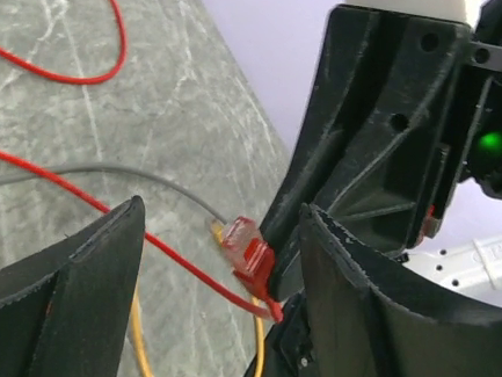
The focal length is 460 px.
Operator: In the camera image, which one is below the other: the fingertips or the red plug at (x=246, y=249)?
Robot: The red plug at (x=246, y=249) appears below the fingertips in the camera image.
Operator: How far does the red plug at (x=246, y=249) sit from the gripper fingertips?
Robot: The red plug at (x=246, y=249) is 0.016 meters away.
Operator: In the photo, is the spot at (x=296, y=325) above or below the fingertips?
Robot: In the photo, the spot at (x=296, y=325) is below the fingertips.
